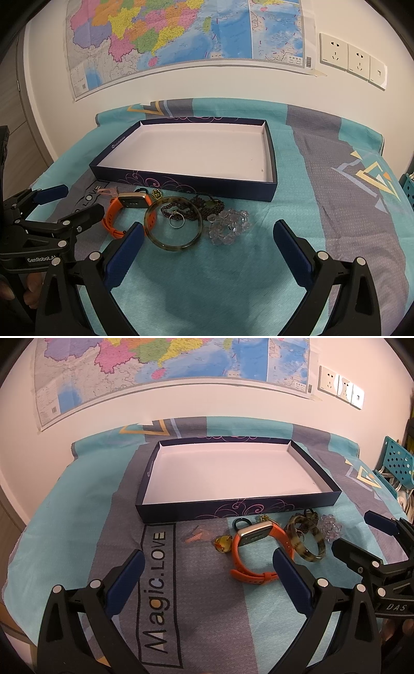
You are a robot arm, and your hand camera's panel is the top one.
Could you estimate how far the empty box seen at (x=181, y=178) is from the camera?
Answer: 18.6 cm.
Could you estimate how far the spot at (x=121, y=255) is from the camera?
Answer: 7.2 cm.
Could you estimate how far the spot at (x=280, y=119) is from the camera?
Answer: 36.0 cm.
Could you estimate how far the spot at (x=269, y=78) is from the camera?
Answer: 31.9 cm.
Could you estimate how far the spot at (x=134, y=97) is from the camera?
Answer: 44.3 cm.
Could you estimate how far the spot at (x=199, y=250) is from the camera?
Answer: 14.6 cm.
